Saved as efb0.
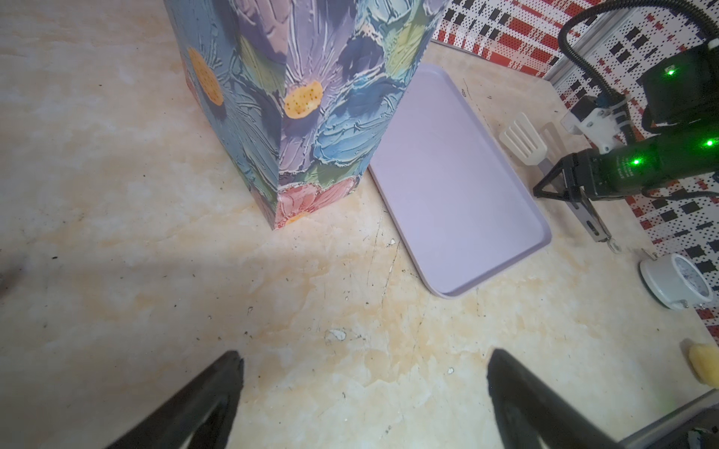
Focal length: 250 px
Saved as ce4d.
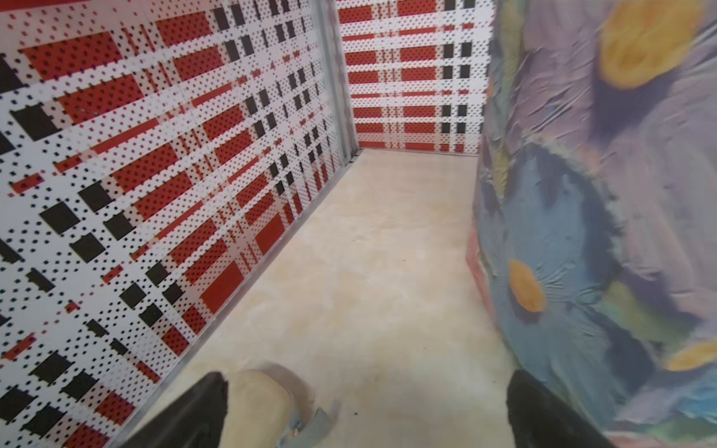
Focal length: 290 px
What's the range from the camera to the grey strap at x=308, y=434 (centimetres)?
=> 22.8
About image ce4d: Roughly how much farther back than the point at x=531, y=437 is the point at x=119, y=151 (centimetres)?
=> 21.5
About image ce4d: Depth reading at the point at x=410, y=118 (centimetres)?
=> 60.9
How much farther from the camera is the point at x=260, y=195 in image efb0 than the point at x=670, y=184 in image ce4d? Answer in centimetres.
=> 15.1
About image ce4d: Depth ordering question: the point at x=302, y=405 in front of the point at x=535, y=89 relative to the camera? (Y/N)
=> N.
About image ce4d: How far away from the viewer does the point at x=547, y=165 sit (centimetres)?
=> 14.3
